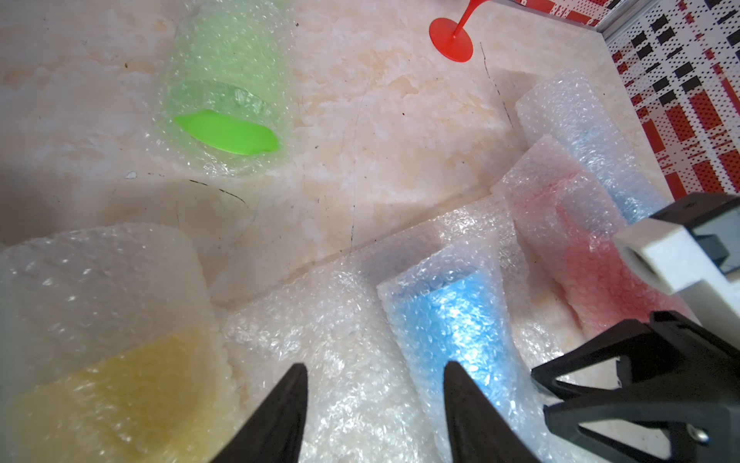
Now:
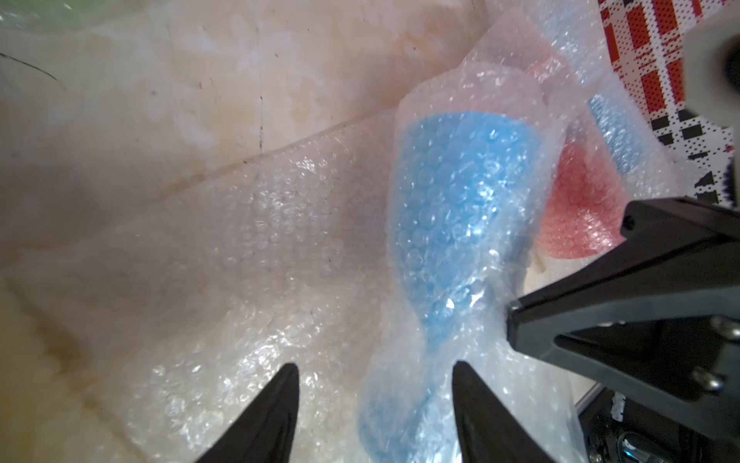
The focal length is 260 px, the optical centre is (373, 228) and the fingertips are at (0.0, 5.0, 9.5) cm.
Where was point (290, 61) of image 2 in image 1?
[373, 180]
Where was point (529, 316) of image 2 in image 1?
[557, 408]
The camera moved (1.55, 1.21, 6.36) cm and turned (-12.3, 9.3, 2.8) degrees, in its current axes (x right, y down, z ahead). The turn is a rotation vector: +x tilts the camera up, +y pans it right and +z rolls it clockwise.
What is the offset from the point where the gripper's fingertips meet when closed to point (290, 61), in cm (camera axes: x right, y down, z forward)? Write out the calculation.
Same point in image 1: (373, 180)
Lens distortion: small, but non-square pixels can throw off triangulation
Estimated depth ≈ 19.4 cm
Right of the camera ≈ -6.3 cm
Down from the camera ≈ -11.7 cm
Offset = (right, down, depth) − fingertips = (-6.3, -11.7, 19.4) − (0.0, 5.0, 9.5) = (-6.3, -16.7, 9.9) cm
Would the fingertips close on that exact spot? no
